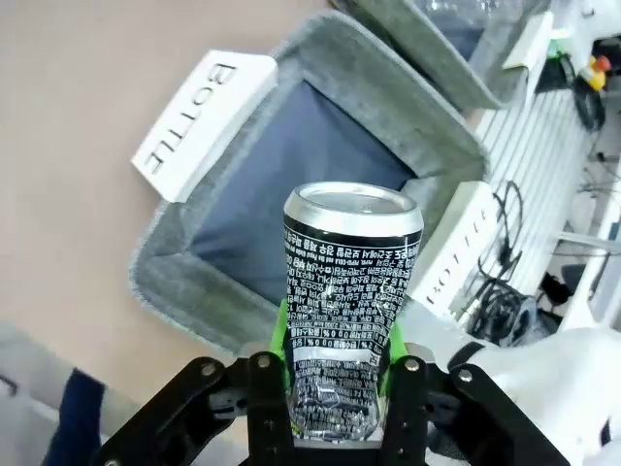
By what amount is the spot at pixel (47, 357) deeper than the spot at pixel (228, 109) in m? ~0.056 meters
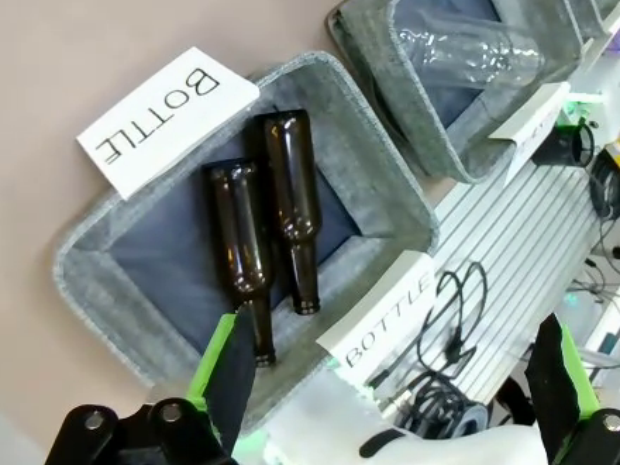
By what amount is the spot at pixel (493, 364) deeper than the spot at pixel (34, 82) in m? ~0.461 meters
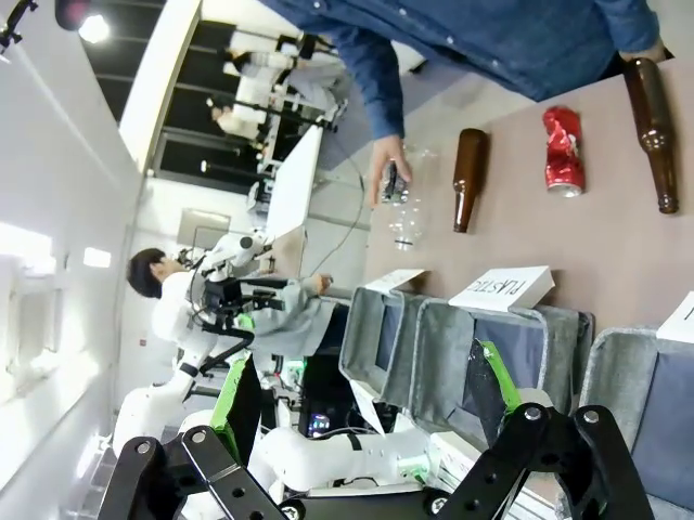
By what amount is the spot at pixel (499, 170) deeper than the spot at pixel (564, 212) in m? ~0.138 meters
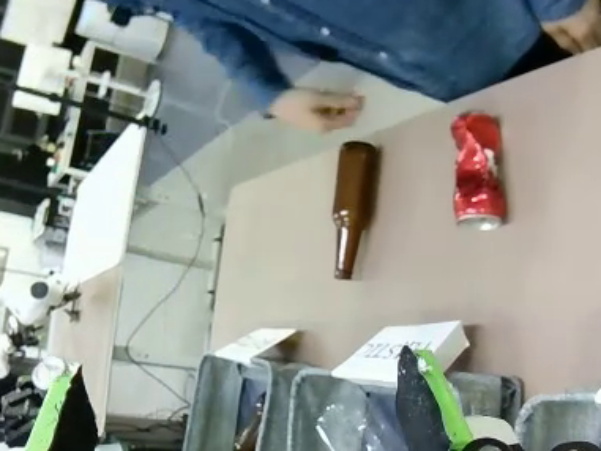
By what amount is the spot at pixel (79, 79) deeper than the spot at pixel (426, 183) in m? ~2.901 meters
